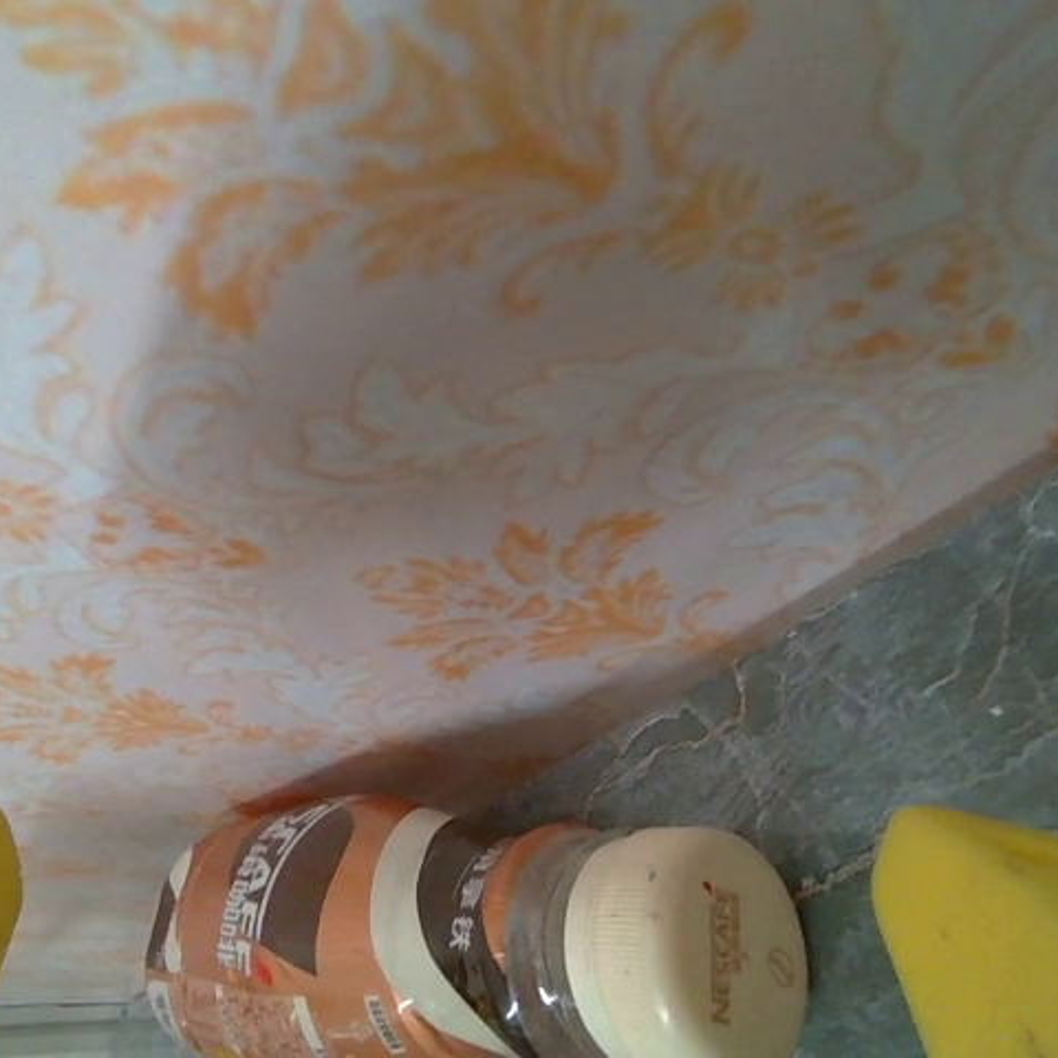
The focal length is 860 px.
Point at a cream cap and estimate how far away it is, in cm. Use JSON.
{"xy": [686, 953], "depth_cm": 10.6}
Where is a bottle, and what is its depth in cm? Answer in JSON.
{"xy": [353, 926], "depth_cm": 14.8}
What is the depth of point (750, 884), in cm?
11.7
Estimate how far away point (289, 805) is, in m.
0.228
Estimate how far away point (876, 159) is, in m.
0.074
